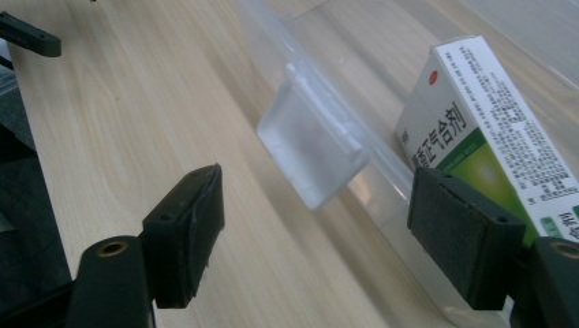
Which has the larger distance to the camera, pixel x=434, y=216 or pixel x=473, y=74? Format: JSON
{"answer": "pixel x=473, y=74"}
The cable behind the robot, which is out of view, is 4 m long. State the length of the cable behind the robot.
The cable behind the robot is 4 m long.
Which of these is closer to the viewer: pixel x=546, y=152 or pixel x=411, y=313? Format: JSON
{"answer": "pixel x=546, y=152"}
I want to know how far the white-and-green medicine box near x=488, y=129 is from the camera. (Unit: cm) Format: JSON
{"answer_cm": 13.8}
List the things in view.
There is a clear plastic container with a latch, a printed carton, a light wood-grain surface, black gripper fingers and another black object at the upper left.
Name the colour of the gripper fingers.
Black.
How far into the scene is pixel x=204, y=249, counting from the camera (cm)? Format: JSON
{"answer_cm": 8.1}
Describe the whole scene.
A clear plastic container with a white latch on its side sits on a light wood-grain surface, with a small printed carton inside it. Black gripper fingers reach in from the lower part of the view, and a dark floor shows beyond the edge of the surface at the left.
